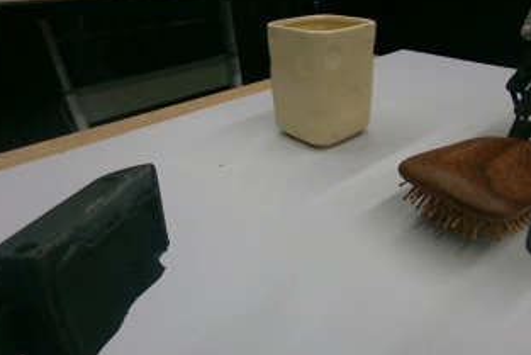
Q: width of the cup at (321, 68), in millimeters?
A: Around 98 mm, I'd say.
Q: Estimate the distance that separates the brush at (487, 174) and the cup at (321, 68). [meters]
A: My estimate is 0.163 m.
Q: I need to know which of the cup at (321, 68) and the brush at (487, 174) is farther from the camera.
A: It would be the cup.
